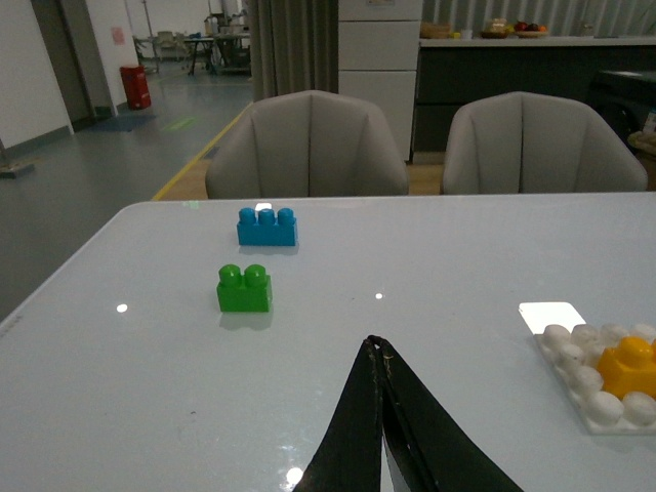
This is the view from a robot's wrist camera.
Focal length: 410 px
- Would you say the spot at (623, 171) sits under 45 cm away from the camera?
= No
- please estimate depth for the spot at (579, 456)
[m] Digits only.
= 0.356
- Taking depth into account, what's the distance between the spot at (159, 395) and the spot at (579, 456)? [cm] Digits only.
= 40.3
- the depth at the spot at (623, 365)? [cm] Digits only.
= 37.7
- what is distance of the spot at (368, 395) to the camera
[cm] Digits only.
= 7.7
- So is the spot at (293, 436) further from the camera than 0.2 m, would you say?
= Yes
